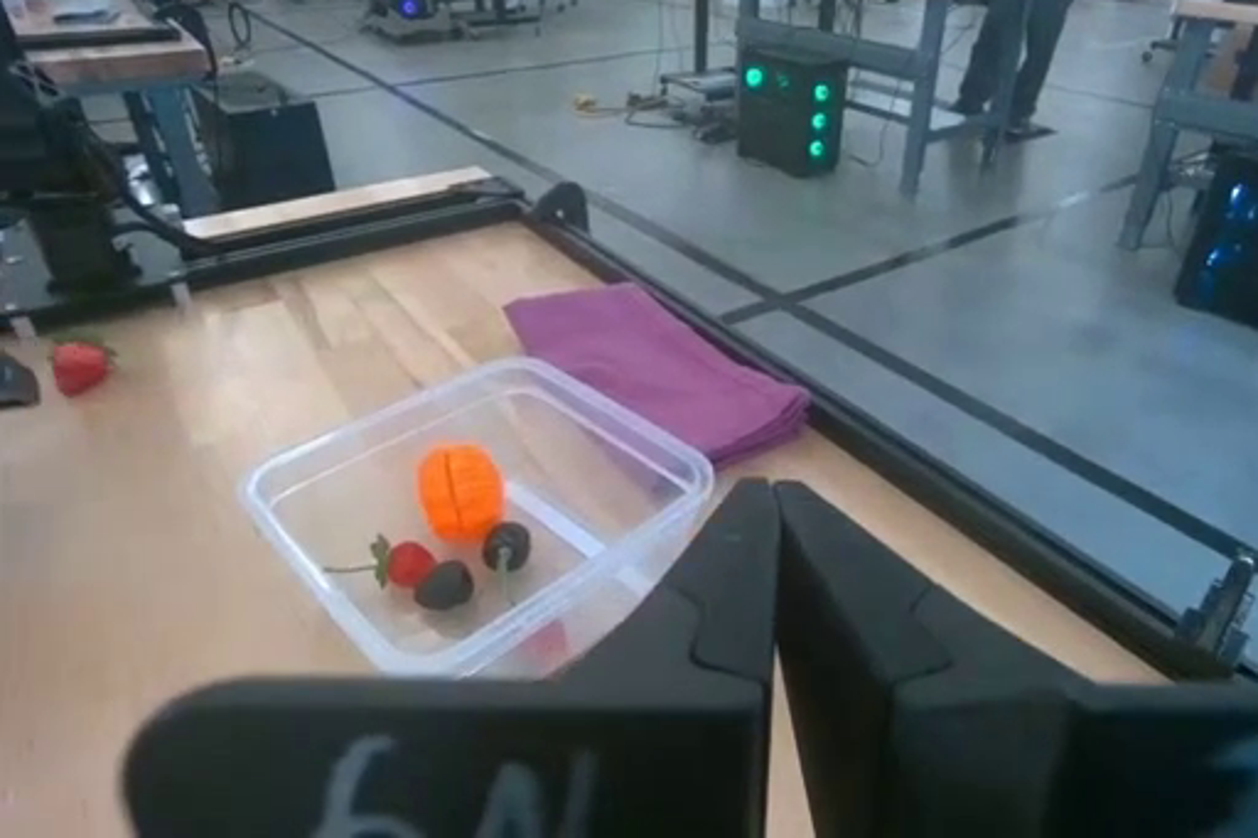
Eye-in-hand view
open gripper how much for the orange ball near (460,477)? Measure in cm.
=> Probably around 4.1 centimeters.
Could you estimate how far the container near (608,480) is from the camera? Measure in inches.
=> The depth is 18.3 inches.
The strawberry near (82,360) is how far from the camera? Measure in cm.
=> The strawberry near (82,360) sits about 54.4 centimeters away.
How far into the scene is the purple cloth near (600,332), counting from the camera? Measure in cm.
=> About 59.4 centimeters from the camera.
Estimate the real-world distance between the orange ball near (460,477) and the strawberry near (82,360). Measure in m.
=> 0.339 meters or so.
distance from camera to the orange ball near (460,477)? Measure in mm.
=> It's roughly 408 millimeters from the lens.
